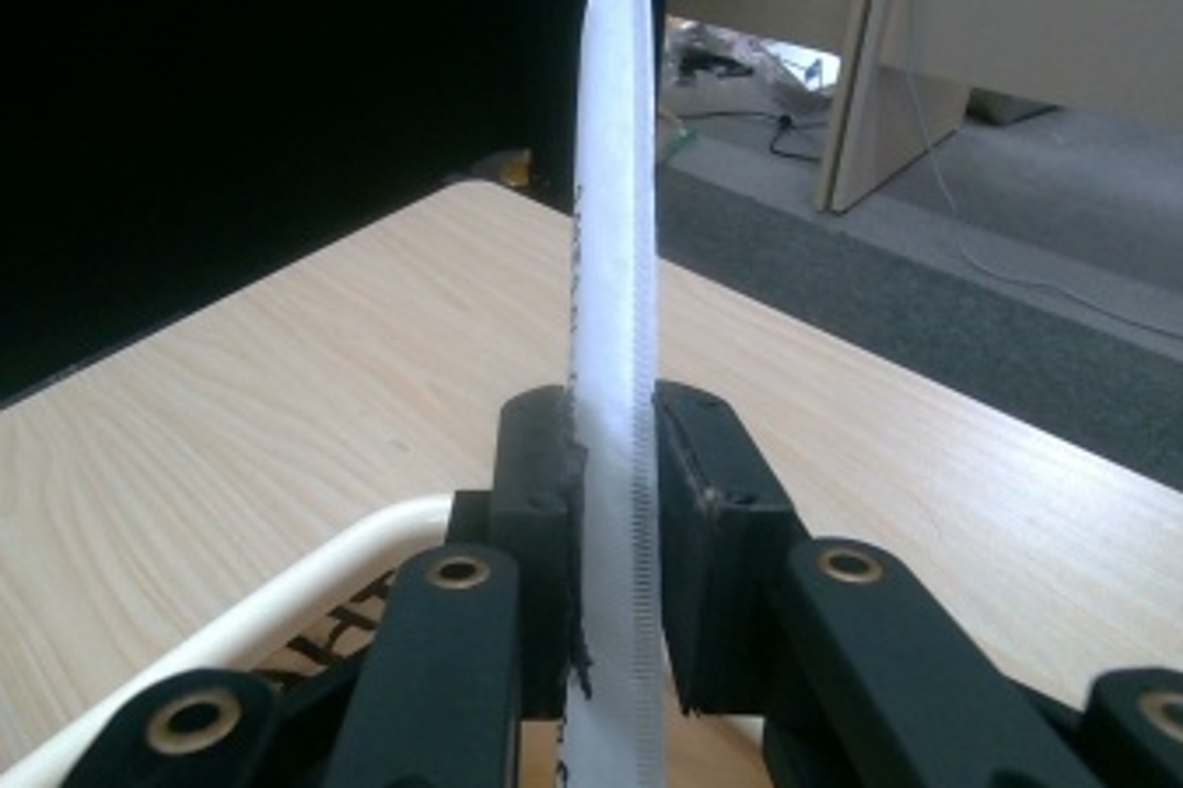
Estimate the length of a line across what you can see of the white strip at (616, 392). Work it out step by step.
Actual span ≈ 1.1 cm
Endpoints: (568, 392), (652, 392)
Apparent span = 652 - 568 = 84 px
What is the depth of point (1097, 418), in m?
1.233
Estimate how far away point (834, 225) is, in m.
1.675
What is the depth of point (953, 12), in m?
1.359
